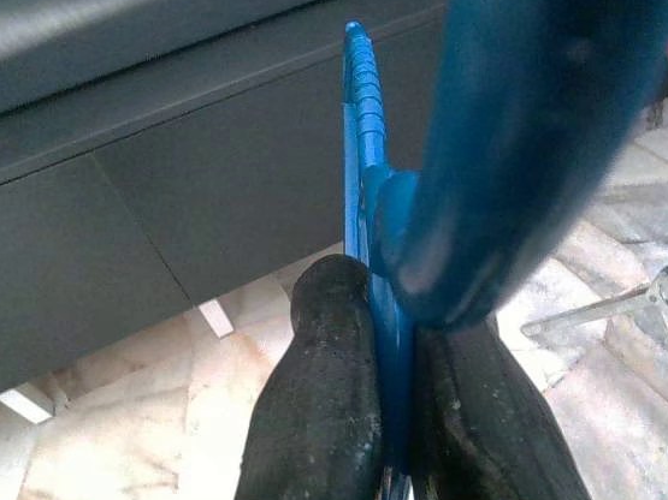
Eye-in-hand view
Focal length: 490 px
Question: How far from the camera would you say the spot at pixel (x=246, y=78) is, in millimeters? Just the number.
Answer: 580

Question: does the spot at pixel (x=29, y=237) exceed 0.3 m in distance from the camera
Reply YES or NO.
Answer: YES

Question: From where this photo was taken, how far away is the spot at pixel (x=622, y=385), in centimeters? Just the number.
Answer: 79.5

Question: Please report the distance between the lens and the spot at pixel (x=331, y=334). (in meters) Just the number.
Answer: 0.070

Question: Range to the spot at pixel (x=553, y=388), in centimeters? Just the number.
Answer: 81.5

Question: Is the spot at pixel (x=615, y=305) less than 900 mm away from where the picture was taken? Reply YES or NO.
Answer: YES

